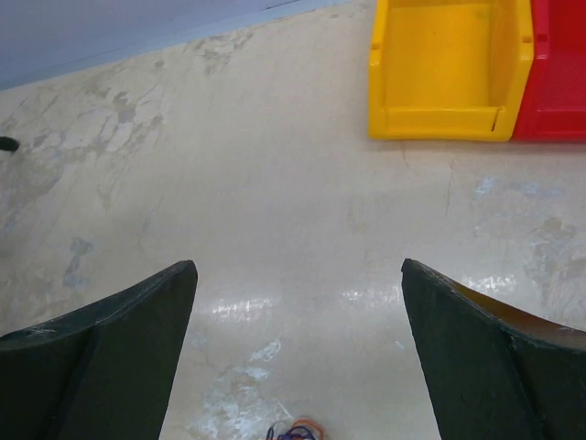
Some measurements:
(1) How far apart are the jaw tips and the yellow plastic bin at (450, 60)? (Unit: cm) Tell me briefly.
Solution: About 32.1 cm straight-line.
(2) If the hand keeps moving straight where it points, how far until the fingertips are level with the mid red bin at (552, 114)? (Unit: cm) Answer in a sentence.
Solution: That'd be 16.9 cm.
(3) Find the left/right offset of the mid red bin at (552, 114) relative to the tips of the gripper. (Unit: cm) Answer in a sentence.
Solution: That's 20.3 cm right.
